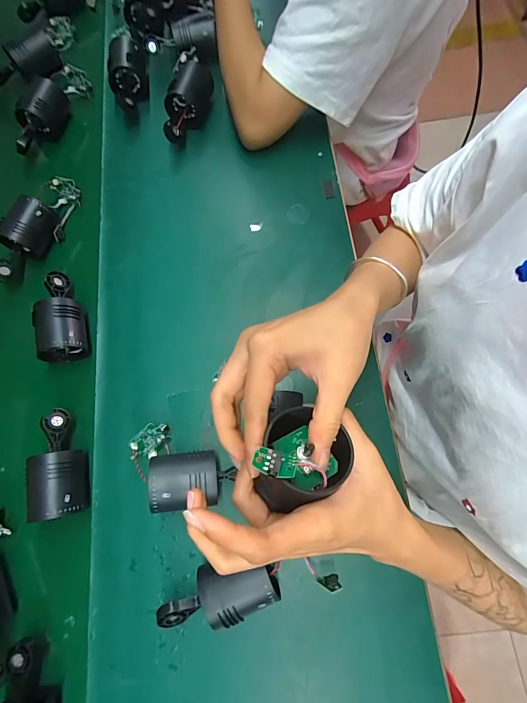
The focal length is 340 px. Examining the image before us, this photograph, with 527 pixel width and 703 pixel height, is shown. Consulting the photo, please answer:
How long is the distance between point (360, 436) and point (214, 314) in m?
0.276

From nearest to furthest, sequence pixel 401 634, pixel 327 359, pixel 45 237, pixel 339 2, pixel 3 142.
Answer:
1. pixel 327 359
2. pixel 401 634
3. pixel 339 2
4. pixel 45 237
5. pixel 3 142

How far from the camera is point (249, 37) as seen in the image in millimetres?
452

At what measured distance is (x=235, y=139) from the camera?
1.802 feet

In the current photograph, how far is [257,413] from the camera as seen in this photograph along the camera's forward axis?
207 mm

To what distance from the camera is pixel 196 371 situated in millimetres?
429

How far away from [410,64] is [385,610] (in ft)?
2.365

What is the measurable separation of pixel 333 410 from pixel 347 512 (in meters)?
0.058

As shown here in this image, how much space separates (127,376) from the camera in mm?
423

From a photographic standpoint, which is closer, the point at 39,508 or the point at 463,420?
the point at 463,420

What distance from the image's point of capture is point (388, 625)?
0.344m

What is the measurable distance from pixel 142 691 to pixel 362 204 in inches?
35.47

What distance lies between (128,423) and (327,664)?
320mm

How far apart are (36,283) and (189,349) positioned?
9.85 inches

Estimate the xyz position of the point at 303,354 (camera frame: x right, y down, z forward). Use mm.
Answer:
(24, 2, 210)

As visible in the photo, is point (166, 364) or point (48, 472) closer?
point (48, 472)

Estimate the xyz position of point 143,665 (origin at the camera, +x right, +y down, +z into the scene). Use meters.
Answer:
(-0.119, 0.312, 0.339)

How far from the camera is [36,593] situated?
1.291 feet

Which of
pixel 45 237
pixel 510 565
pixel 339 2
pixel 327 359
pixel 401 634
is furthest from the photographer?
pixel 45 237

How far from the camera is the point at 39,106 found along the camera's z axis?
525 millimetres

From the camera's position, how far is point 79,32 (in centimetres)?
67.6

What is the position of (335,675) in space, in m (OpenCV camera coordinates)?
(0.070, 0.312, 0.330)

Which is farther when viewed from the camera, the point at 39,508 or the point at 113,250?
the point at 113,250
